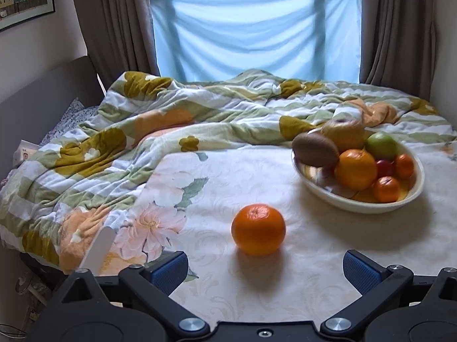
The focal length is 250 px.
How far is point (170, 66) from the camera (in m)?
1.369
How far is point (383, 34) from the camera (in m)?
1.030
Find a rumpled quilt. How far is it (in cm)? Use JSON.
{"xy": [132, 137], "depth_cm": 82.4}
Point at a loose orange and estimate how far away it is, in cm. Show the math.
Pixel: (259, 229)
Edge pixels: (231, 230), (285, 230)
Size in the image = 285 - 231 = 54 px
Actual size ≈ 5.5 cm
Depth = focal length × actual size / size in the image = 250 × 5.5 / 54 = 25.5 cm
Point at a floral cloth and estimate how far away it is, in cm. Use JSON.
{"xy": [332, 280], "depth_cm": 23.0}
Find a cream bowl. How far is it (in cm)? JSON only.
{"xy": [416, 194], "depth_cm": 26.2}
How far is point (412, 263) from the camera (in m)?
0.233
